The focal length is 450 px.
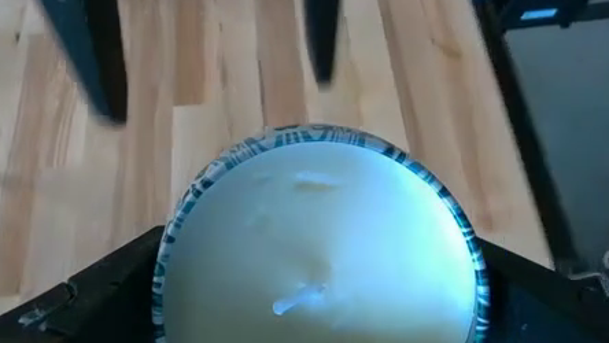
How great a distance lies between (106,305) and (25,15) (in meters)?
0.56

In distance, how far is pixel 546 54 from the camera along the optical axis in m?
1.53

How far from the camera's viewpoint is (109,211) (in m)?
0.40

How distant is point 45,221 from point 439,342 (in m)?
0.41

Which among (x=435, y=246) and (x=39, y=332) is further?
(x=435, y=246)

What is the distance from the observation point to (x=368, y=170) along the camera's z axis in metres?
0.08

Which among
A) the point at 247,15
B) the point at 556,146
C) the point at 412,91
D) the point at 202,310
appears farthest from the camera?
the point at 556,146

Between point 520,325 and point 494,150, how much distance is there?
14.72 inches

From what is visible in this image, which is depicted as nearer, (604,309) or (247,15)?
(604,309)

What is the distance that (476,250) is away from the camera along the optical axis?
85 millimetres

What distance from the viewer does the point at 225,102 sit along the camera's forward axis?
447mm

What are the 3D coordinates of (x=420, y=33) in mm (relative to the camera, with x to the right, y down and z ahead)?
(120, -144, 478)

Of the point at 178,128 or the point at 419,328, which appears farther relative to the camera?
the point at 178,128

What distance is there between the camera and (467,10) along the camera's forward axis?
19.30 inches

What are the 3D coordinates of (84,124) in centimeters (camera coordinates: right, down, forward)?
(-22.6, -4.9, 43.8)

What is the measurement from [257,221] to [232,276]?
1.2 centimetres

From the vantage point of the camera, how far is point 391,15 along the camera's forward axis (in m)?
0.49

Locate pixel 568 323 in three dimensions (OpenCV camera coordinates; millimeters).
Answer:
(39, 22, 68)

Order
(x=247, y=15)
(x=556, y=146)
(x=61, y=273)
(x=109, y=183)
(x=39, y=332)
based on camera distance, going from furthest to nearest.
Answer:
(x=556, y=146), (x=247, y=15), (x=109, y=183), (x=61, y=273), (x=39, y=332)

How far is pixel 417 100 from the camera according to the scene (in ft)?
1.46

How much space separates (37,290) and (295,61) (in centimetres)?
32.9

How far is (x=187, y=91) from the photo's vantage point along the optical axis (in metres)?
0.45

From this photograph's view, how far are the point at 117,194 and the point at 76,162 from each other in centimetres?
5.8
